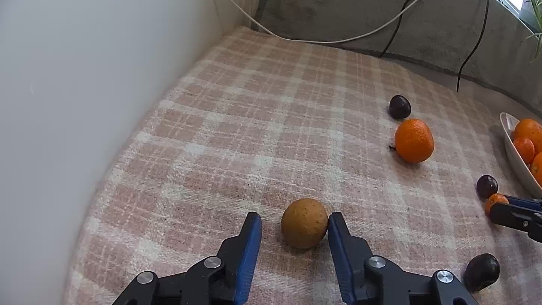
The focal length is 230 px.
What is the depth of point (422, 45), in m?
0.302
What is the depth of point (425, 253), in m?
0.126
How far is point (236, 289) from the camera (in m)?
0.067
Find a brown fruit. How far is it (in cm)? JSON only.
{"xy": [303, 223], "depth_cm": 11.2}
